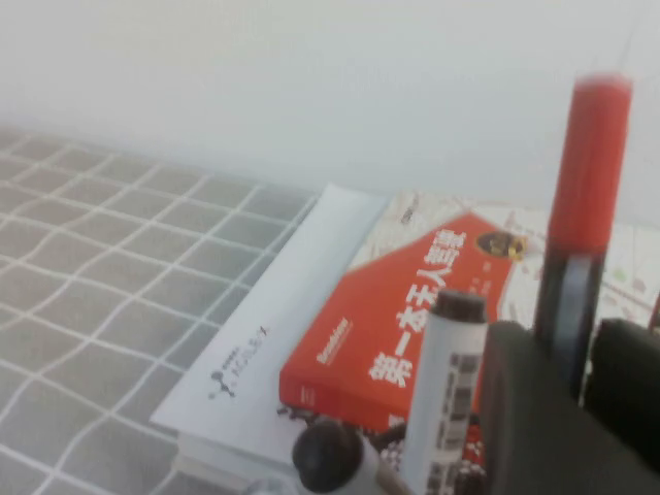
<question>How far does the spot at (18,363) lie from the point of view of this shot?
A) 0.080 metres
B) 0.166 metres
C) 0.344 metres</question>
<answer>C</answer>
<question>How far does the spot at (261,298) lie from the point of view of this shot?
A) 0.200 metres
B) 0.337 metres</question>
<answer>B</answer>
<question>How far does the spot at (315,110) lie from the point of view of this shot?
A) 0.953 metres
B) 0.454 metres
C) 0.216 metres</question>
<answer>B</answer>
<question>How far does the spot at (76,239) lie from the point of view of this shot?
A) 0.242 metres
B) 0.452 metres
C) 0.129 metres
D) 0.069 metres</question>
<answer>B</answer>
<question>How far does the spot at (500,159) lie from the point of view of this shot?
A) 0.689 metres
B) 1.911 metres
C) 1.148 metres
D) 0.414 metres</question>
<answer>D</answer>
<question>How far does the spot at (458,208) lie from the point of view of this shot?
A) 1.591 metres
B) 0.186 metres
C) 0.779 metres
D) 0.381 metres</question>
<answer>D</answer>
